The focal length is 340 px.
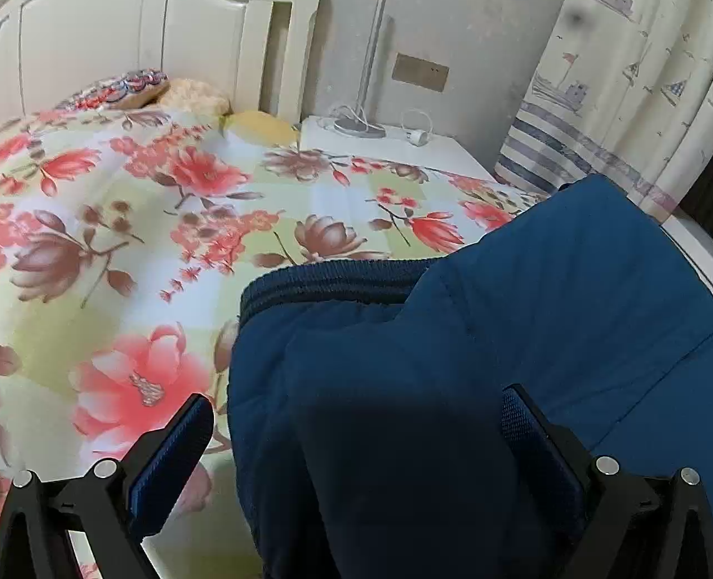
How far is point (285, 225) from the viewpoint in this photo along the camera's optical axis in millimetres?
255

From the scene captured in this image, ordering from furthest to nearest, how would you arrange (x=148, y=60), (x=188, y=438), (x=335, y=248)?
1. (x=148, y=60)
2. (x=335, y=248)
3. (x=188, y=438)

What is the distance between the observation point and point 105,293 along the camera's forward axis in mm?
155

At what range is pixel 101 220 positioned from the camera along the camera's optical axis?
178 millimetres

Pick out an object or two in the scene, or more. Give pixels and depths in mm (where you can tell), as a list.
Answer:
- dark blue padded garment [491,368]
- white headboard [141,30]
- white nightstand [397,146]: 885 mm
- curtain [630,74]
- floral bedspread [102,246]: 169 mm

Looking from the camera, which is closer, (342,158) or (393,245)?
(393,245)

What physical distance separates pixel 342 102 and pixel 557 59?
0.671m

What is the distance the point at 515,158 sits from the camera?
0.845 meters

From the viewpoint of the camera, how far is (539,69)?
724 millimetres

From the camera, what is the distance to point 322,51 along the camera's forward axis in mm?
845

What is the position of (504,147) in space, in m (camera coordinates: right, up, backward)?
(0.438, 0.423, -0.883)

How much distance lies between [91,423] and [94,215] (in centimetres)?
13.9

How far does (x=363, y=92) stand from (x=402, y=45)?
20.4 cm

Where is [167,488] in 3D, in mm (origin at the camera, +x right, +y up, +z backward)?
(-51, -53, -70)

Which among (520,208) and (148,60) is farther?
(148,60)

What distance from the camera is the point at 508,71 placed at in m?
0.915

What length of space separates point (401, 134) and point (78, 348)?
1020 millimetres

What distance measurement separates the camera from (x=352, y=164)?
36.0 cm
